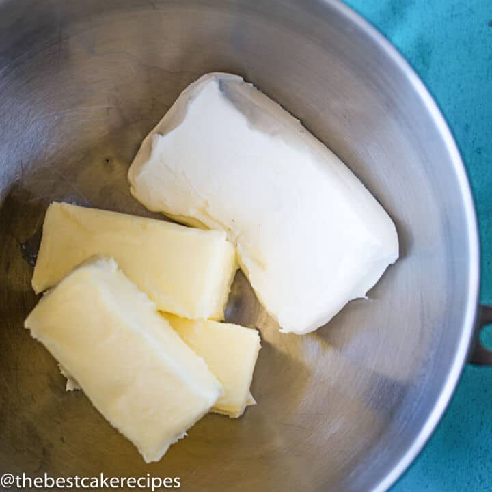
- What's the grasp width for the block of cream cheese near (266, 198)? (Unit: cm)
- 5.4 cm
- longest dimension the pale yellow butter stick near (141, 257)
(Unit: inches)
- 3.2 in
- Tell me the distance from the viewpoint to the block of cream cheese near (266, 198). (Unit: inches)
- 14.3 in
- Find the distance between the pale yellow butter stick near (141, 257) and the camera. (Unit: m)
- 0.366 m
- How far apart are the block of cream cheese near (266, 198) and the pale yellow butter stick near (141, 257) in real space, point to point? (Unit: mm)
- 57 mm
